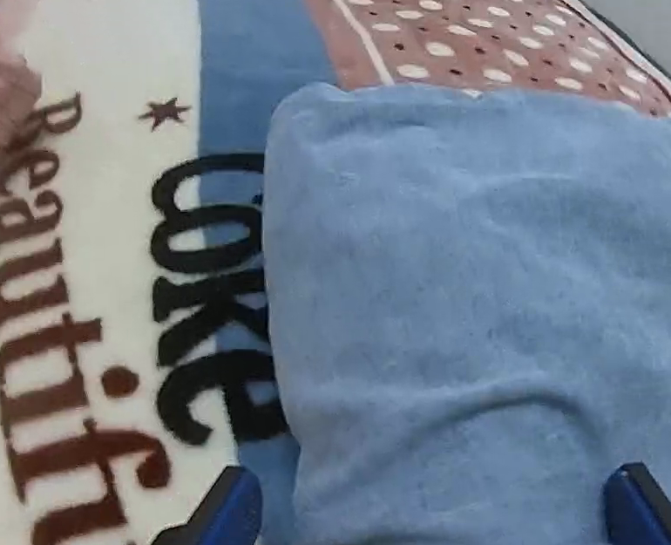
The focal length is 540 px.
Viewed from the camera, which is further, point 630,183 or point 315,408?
point 630,183

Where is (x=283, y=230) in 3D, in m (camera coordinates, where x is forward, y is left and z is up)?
(0.151, 0.015, 0.012)

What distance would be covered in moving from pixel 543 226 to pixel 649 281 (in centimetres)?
3.7

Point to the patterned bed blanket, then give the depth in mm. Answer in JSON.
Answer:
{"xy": [73, 283], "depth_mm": 190}

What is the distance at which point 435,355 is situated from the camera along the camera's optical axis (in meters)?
0.12

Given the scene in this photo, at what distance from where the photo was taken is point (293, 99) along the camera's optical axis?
175 mm

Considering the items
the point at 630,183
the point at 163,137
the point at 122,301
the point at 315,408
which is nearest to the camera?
the point at 315,408

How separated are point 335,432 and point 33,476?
10.5cm

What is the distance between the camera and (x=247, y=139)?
252 mm

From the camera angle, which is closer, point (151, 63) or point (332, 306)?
point (332, 306)

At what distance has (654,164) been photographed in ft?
0.50

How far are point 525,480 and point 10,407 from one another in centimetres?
16.3

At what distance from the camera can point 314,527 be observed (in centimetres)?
11.2

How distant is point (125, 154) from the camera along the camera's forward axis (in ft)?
0.79

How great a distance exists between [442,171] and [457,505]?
0.286 ft

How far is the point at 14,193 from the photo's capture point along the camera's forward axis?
0.22 meters

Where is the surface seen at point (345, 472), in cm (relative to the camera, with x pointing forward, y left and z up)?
(11.1, -0.1, -4.3)

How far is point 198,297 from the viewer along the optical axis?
0.629ft
